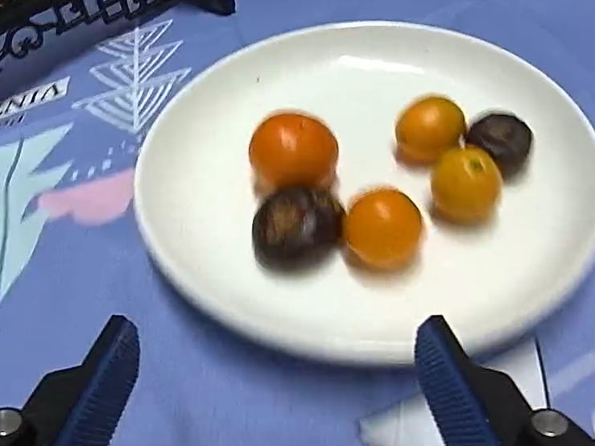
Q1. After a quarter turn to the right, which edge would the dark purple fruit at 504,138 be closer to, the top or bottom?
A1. bottom

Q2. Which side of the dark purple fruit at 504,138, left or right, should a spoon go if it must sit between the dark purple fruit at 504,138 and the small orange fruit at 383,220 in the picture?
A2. left

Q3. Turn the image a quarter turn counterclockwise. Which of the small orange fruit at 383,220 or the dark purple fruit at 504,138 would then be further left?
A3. the dark purple fruit

